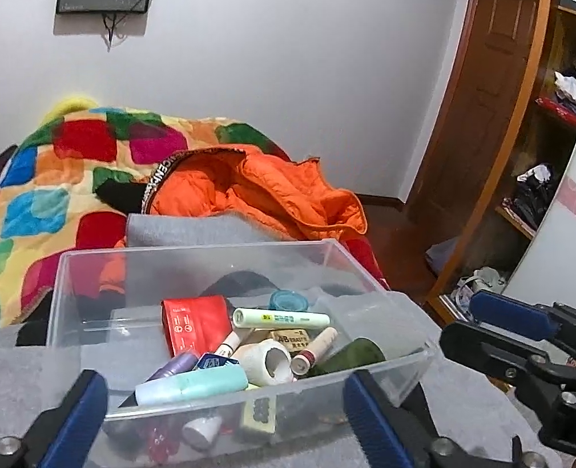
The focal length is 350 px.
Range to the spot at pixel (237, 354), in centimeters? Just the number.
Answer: 25.1
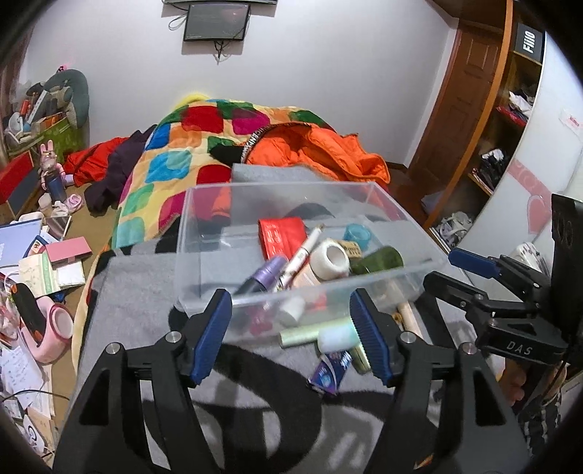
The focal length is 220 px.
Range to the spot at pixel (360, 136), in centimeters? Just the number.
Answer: 193.2
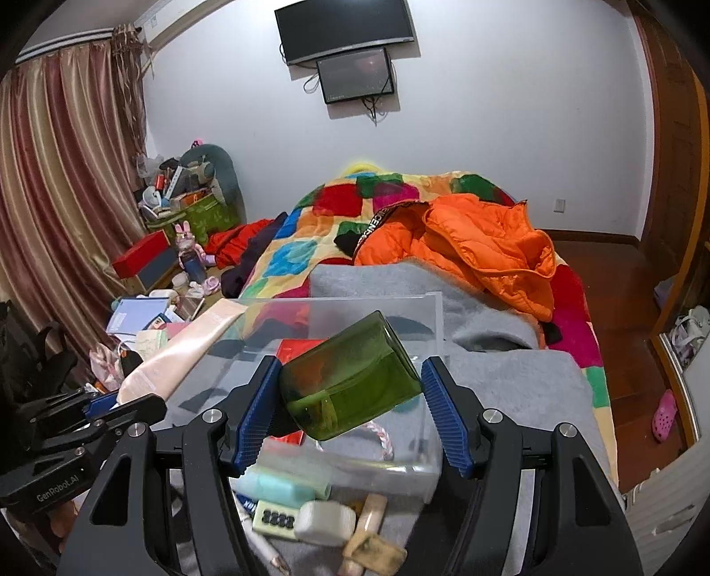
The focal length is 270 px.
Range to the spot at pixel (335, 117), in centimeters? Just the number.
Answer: 138.4
